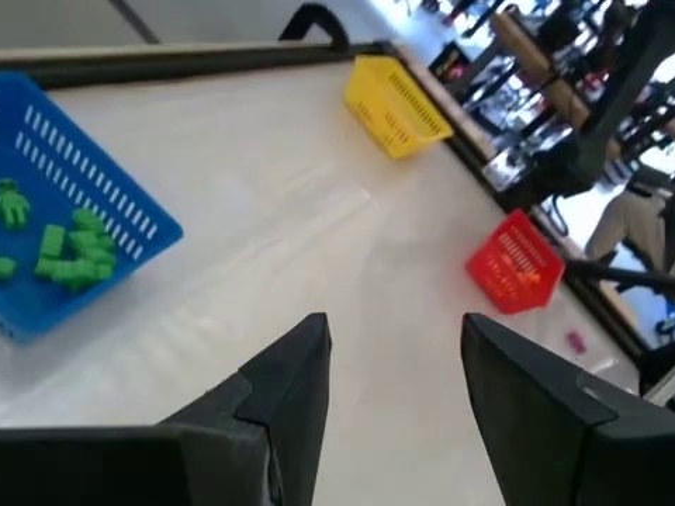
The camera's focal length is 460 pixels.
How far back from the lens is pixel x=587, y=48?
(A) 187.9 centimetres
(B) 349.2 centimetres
A
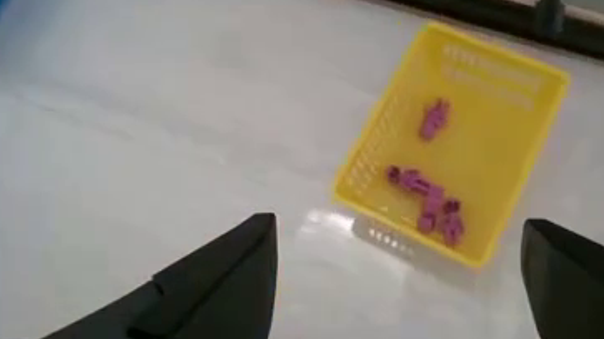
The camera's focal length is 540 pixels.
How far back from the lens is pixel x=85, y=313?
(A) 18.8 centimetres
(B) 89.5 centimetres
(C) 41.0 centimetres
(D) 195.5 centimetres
C
